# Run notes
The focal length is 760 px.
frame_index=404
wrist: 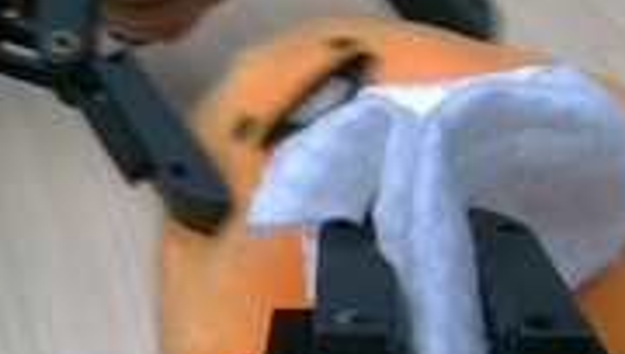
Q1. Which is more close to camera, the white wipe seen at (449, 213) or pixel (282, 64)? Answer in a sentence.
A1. Depth-wise, of the white wipe seen at (449, 213) and pixel (282, 64), the nearer is the white wipe seen at (449, 213).

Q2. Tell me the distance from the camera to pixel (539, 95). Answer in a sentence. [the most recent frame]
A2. As far as I can tell, pixel (539, 95) is 0.095 meters from the camera.

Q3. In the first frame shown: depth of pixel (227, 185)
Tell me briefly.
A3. From the lens, pixel (227, 185) is about 0.140 meters away.

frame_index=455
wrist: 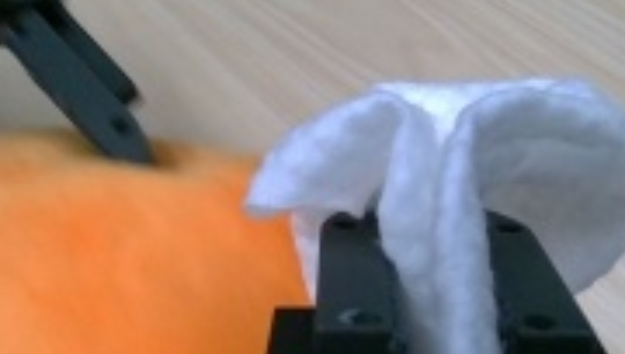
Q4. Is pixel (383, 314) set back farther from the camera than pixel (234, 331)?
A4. No.

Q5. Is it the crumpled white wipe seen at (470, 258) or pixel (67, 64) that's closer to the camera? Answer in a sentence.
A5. Between pixel (67, 64) and the crumpled white wipe seen at (470, 258), the nearer to the camera turns out to be the crumpled white wipe seen at (470, 258).

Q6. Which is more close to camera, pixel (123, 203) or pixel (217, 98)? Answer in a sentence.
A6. For pixel (123, 203) versus pixel (217, 98), closer to the camera is pixel (123, 203).

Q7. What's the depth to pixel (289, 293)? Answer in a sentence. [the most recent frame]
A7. Relative to the camera, pixel (289, 293) sits at a depth of 0.104 meters.

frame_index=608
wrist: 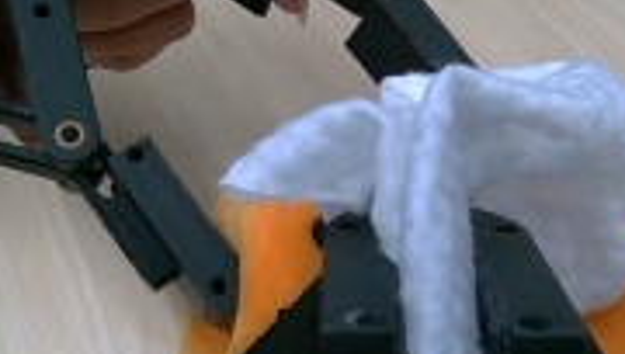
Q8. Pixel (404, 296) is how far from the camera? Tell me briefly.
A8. The camera is separated from pixel (404, 296) by 0.085 meters.

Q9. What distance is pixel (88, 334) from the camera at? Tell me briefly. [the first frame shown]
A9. Pixel (88, 334) appears at a camera distance of 0.232 meters.

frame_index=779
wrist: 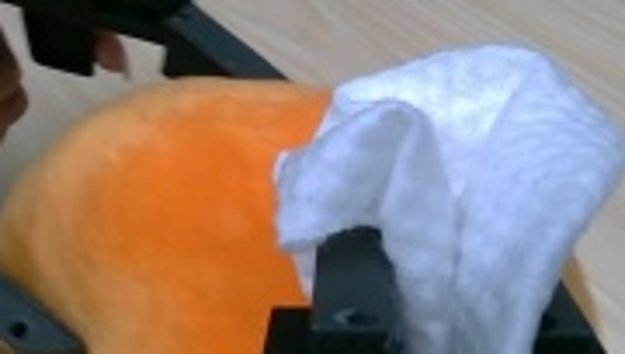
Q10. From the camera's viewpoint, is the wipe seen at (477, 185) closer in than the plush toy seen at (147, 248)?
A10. Yes.

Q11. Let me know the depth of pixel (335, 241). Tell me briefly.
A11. Pixel (335, 241) sits 0.091 meters from the camera.

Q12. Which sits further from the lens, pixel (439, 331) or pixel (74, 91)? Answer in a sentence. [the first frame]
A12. Between pixel (74, 91) and pixel (439, 331), the greater distance from the camera belongs to pixel (74, 91).

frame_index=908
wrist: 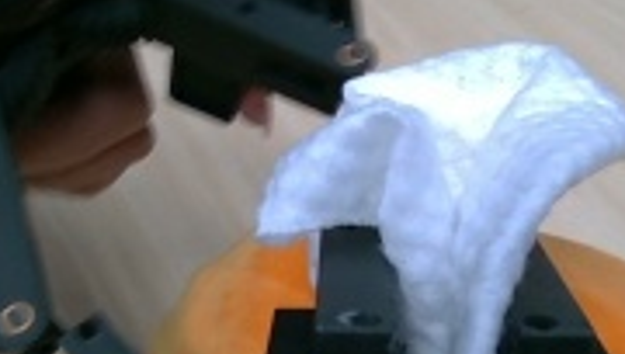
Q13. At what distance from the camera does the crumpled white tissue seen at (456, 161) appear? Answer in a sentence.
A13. The picture puts the crumpled white tissue seen at (456, 161) at a depth of 0.087 meters.

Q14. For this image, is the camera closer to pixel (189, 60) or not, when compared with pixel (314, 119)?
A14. Yes.

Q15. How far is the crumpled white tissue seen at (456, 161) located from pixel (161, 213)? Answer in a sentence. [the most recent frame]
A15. Pixel (161, 213) lies at a distance from the crumpled white tissue seen at (456, 161) of about 0.208 meters.

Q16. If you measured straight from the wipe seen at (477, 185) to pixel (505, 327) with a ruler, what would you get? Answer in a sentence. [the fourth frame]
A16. Going straight from the wipe seen at (477, 185) to pixel (505, 327) covers 0.018 meters.

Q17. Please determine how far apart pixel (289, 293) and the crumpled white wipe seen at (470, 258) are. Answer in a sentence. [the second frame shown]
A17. Between pixel (289, 293) and the crumpled white wipe seen at (470, 258), the distance is 0.030 meters.

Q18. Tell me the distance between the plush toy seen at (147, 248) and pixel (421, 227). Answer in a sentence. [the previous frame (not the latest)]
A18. From the plush toy seen at (147, 248) to pixel (421, 227) it is 0.049 meters.

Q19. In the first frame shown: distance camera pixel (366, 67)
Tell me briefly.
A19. Pixel (366, 67) sits 0.146 meters from the camera.

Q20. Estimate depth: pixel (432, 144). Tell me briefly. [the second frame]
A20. The distance from the camera to pixel (432, 144) is 0.091 meters.

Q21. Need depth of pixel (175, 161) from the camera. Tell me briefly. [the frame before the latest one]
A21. Along the camera's viewing axis, pixel (175, 161) is 0.123 meters out.

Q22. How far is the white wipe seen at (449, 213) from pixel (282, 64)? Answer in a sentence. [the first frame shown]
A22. The distance of the white wipe seen at (449, 213) from pixel (282, 64) is about 0.071 meters.

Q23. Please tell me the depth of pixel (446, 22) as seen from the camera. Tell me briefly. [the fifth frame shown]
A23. Pixel (446, 22) is at a depth of 0.368 meters.

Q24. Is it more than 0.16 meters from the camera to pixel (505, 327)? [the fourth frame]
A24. No.

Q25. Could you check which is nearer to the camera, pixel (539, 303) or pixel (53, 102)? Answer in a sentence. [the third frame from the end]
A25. Comparing how far pixel (539, 303) and pixel (53, 102) are from the camera, the nearer is pixel (539, 303).

